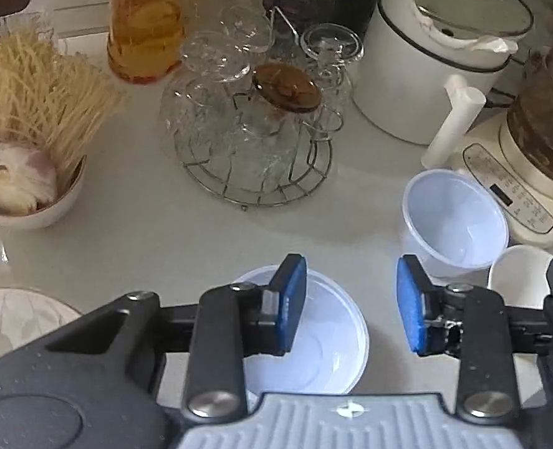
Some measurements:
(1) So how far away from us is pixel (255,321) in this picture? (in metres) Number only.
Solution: 0.104
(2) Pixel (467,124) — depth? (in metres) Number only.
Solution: 0.444
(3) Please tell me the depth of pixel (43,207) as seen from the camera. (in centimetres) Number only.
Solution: 34.3
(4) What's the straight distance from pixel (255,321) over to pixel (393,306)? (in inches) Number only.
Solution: 13.8
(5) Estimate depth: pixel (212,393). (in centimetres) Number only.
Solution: 6.9
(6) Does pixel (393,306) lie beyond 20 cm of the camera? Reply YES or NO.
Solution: YES
